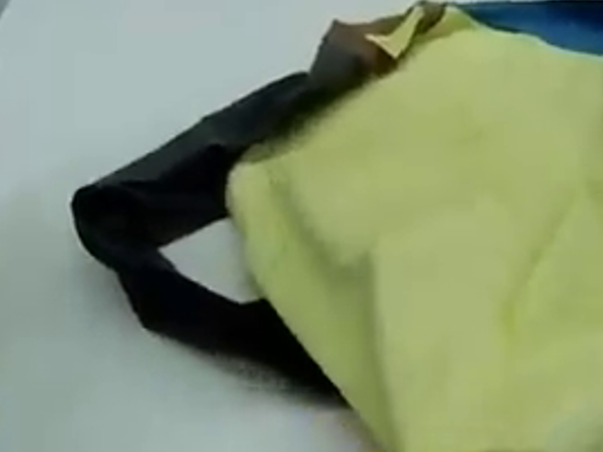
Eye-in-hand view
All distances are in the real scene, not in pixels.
Say how far the point at <271, 228> is from the point at <282, 421>.

0.099 m

Distance of the point at <43, 257> relative to the point at <122, 329>?

0.090 m

Next, the distance between the point at <284, 230> and the point at <280, 417>.

0.093 m

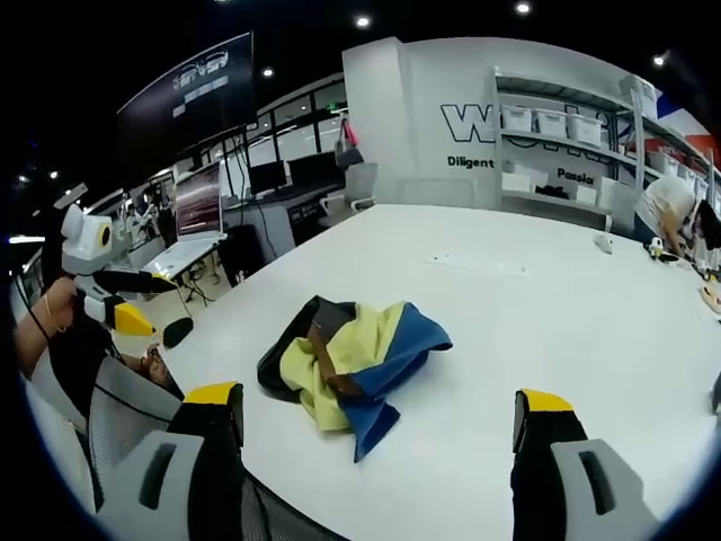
Say how far the point at <521, 329> is from the point at <363, 139>.

2.707 m

Distance of the point at <283, 234> relative to the point at <415, 345>?

2.274 m

Next, the distance between the point at <257, 269> and the point at <510, 443>.

2.823 m

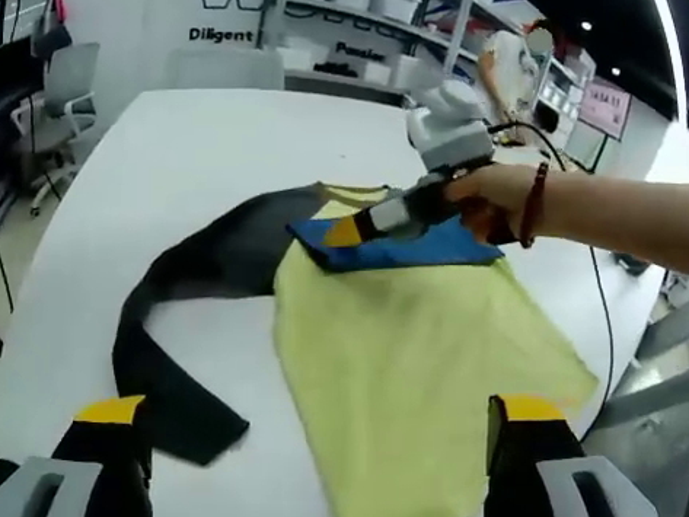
Say how far the point at <210, 259> is from the point at <210, 235>.

0.026 m

Distance of the point at <73, 436> relative to the point at <370, 64>?

2.646 m

Next, the distance between the point at <168, 150> and the point at <179, 379>.

0.425 m

